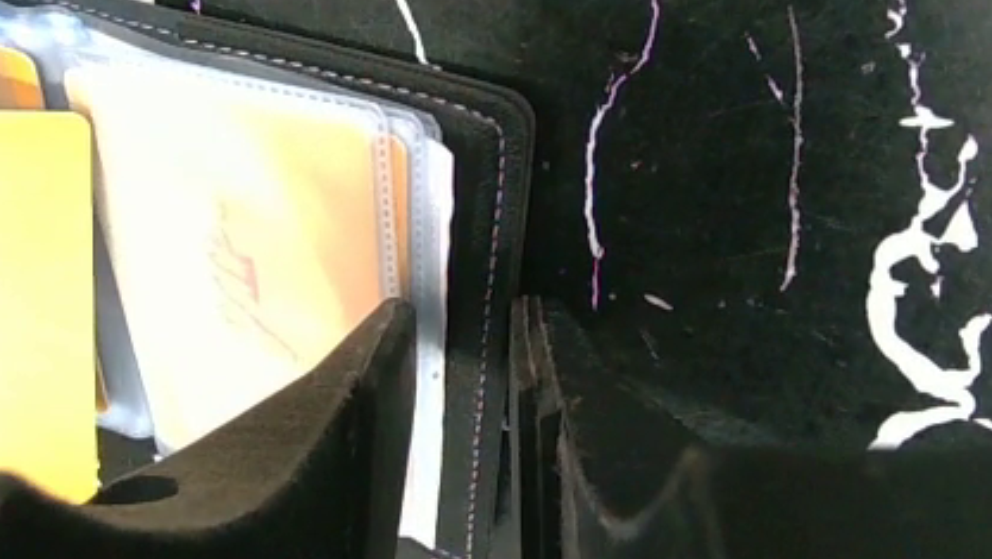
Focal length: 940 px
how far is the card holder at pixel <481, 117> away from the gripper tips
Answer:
I'd put it at 1.3in.
